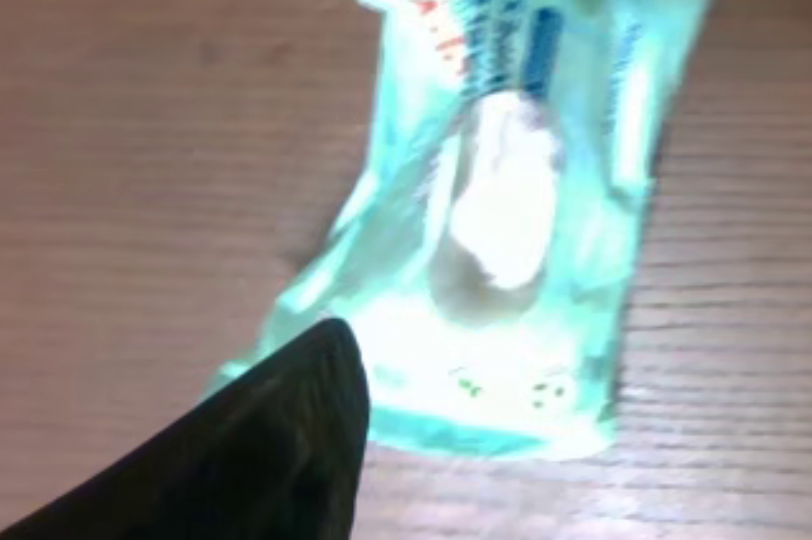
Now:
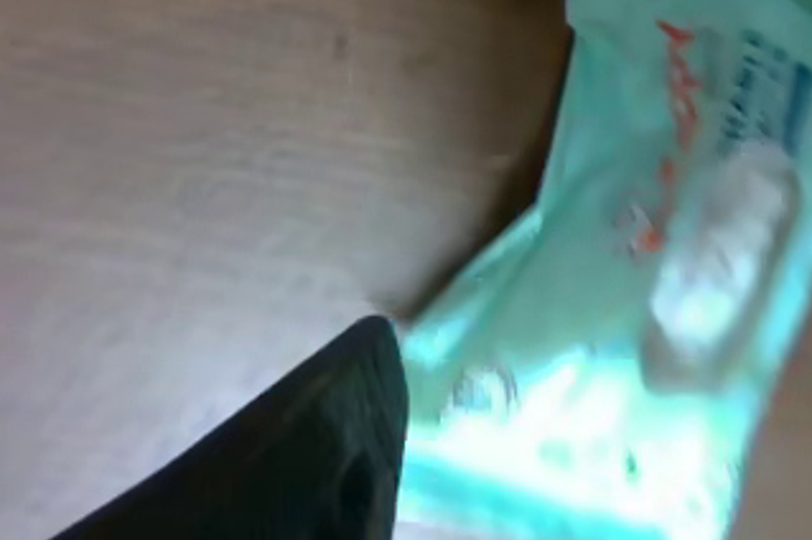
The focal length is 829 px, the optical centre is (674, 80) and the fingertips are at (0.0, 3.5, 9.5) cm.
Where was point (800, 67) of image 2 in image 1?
[543, 12]
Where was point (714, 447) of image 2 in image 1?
[546, 371]
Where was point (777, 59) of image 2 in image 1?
[512, 11]
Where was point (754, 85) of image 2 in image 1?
[486, 41]
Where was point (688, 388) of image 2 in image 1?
[503, 316]
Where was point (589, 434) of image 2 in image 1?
[415, 361]
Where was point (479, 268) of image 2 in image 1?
[338, 226]
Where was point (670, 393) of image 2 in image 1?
[484, 323]
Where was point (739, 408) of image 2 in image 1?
[563, 326]
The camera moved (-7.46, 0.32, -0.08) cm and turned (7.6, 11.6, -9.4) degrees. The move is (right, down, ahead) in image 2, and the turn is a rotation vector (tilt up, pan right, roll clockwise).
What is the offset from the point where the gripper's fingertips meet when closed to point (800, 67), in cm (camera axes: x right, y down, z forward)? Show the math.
Same point in image 1: (543, 12)
Lens distortion: small
Without the rotation = (543, 12) rotated by (-7.6, -11.6, 9.4) degrees = (369, 86)
Shift in x = 369 - 800 = -431 px
Pixels from centre = 369 - 674 = -305 px
Depth = (focal length × move right - pixels from centre × move ahead) / shift = (829 × (-7.46) - (-305) × (-0.08)) / (-431) = (-6184.34 - 24.4) / (-431) = -6208.74 / (-431) = 14.4 cm
Right of the camera = (x - centre x) × depth / focal length = (800 - 674) × 14.4 / 829 = 2.2 cm
Down from the camera = (y - centre y) × depth / focal length = (67 - 80) × 14.4 / 829 = -0.2 cm
Offset = (right, down, depth) - fingertips = (2.2, -0.2, 14.4) - (0.0, 3.5, 9.5) = (2.2, -3.7, 4.9) cm
Would the fingertips close on that exact spot? no
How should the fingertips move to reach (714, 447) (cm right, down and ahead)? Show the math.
Same point in image 1: (546, 371)
Lens distortion: small
Without the rotation = (546, 371) rotated by (-7.6, -11.6, 9.4) degrees = (291, 481)
Shift in x = 291 - 714 = -423 px
Pixels from centre = 291 - 674 = -383 px
Depth = (focal length × move right - pixels from centre × move ahead) / shift = (829 × (-7.46) - (-383) × (-0.08)) / (-423) = (-6184.34 - 30.64) / (-423) = -6214.98 / (-423) = 14.7 cm
Right of the camera = (x - centre x) × depth / focal length = (714 - 674) × 14.7 / 829 = 0.7 cm
Down from the camera = (y - centre y) × depth / focal length = (447 - 80) × 14.7 / 829 = 6.5 cm
Offset = (right, down, depth) - fingertips = (0.7, 6.5, 14.7) - (0.0, 3.5, 9.5) = (0.7, 3.0, 5.2) cm
Would the fingertips close on that exact spot? no
